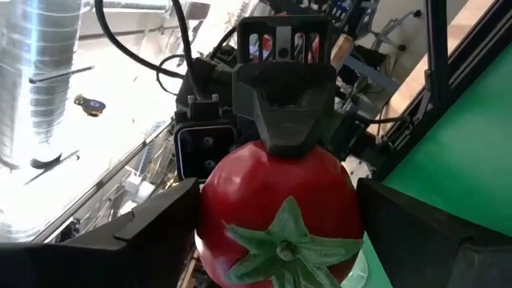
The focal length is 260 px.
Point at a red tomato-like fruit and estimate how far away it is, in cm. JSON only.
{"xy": [260, 186], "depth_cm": 8.4}
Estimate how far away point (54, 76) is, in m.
2.421
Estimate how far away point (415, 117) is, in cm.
43.1
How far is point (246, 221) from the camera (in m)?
0.083
